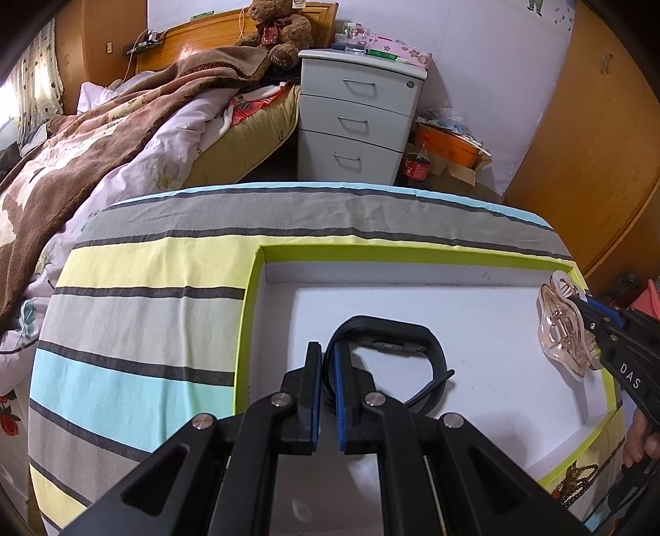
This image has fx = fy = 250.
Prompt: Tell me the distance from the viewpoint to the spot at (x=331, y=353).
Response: 4.8 in

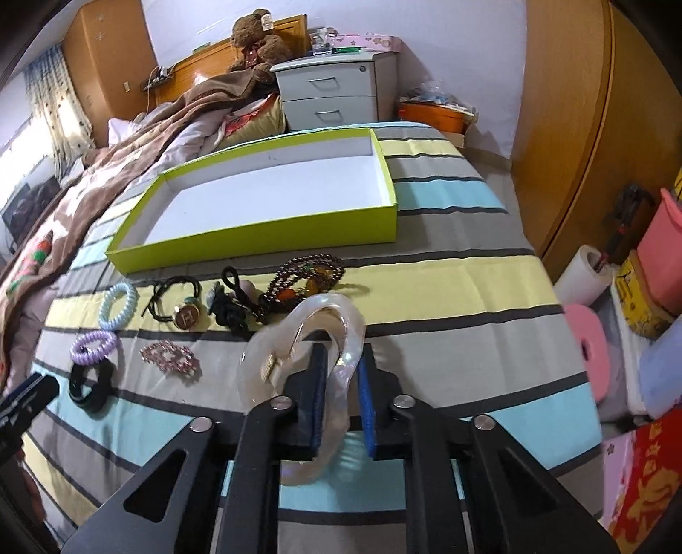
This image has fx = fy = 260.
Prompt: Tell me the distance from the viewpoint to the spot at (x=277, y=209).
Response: 8.7 in

